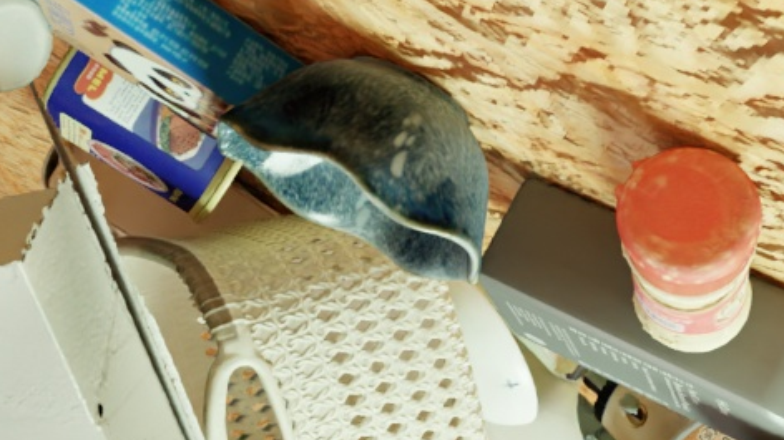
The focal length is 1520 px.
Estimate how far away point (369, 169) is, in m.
0.526
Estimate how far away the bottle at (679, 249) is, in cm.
48.9
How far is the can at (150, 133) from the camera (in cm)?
73.0
